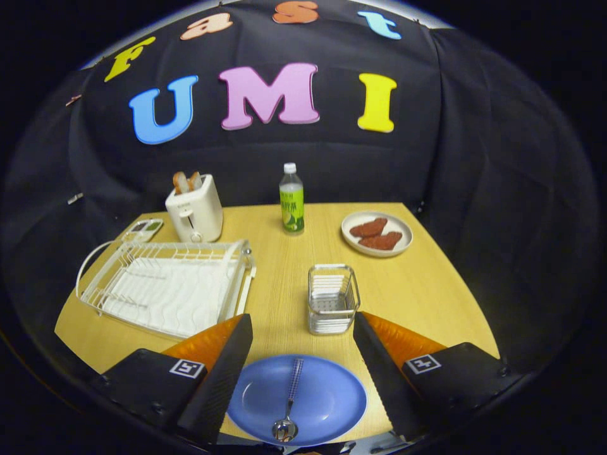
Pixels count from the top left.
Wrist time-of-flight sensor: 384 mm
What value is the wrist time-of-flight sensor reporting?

384 mm

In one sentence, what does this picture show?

A gripper with two dark and orange fingers is over a wooden table set with kitchen items, in front of a black cloth decorated with colourful letters.

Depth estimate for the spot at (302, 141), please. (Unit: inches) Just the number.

26.9

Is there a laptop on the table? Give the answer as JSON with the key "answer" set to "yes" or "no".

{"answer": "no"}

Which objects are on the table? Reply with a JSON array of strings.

["toaster", "bottle", "plate with reddish-brown food pieces", "dish rack", "metal wire basket", "blue plate", "metal utensil"]

